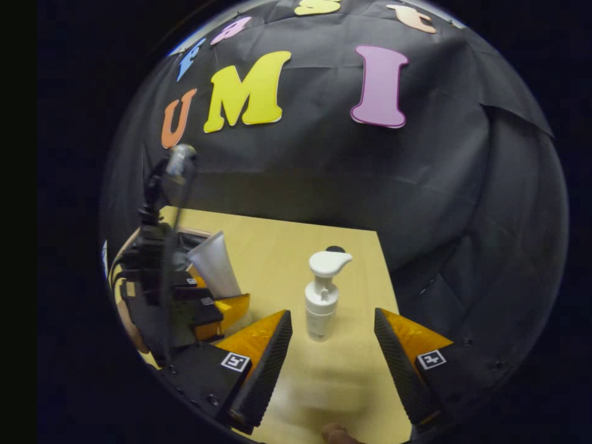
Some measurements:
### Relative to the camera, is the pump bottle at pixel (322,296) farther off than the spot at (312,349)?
no

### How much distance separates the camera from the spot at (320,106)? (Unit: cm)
approximately 47.1 centimetres

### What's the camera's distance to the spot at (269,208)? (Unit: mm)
approximately 682 millimetres

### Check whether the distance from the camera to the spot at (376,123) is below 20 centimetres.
no

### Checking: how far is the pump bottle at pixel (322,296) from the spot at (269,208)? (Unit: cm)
approximately 50.5 centimetres

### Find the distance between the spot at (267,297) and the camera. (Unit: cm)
approximately 38.3 centimetres

